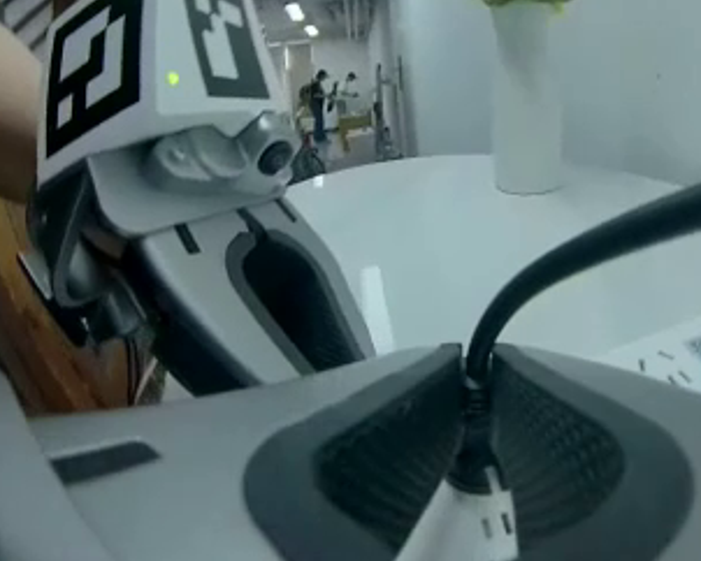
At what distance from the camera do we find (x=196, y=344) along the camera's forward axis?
0.112 m

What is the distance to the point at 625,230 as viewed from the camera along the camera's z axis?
0.046 meters

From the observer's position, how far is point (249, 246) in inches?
5.76

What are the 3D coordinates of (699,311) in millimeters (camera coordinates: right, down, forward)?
(213, 38, 155)

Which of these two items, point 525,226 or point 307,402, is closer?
point 307,402

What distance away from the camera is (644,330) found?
167mm

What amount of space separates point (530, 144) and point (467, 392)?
0.357m

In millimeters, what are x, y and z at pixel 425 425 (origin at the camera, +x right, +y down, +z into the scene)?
(18, 40, 97)

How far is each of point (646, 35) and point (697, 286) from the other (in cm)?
40.8

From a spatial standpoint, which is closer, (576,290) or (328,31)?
(576,290)

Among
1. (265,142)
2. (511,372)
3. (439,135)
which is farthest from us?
(439,135)

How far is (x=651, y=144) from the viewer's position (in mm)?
350

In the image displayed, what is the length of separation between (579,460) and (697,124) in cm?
47.0

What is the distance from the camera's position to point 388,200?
0.472 metres

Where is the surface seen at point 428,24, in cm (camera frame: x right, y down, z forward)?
(34.9, -141.0, 157.1)

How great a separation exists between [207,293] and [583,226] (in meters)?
0.325

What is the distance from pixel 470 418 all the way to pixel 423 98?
229.0 centimetres

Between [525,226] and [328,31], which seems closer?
[525,226]

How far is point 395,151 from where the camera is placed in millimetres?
3651

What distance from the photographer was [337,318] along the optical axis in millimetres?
171

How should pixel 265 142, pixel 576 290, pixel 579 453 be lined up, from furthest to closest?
pixel 576 290 > pixel 265 142 > pixel 579 453

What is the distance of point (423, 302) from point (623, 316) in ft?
0.467

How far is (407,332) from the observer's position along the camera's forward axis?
0.805 feet
